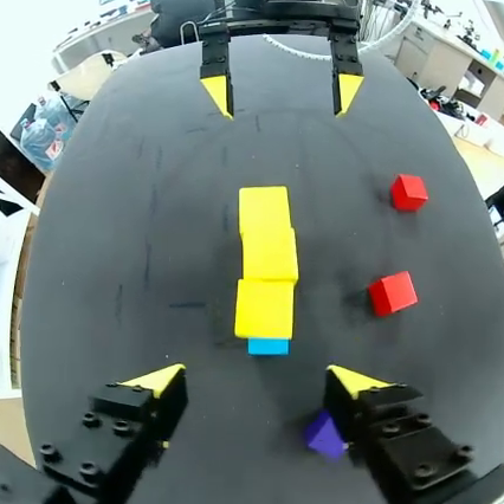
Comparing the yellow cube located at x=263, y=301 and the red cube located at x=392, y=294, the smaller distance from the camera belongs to the yellow cube.
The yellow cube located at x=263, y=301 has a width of 3.0 centimetres.
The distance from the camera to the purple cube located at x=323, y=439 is 15.9 centimetres.
